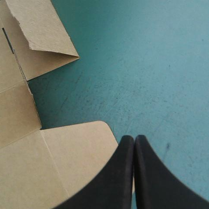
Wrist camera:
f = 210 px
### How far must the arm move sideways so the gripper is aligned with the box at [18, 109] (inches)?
Looks like 7.7 inches to the left.

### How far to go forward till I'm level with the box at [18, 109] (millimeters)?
235 millimeters in the pointing direction.

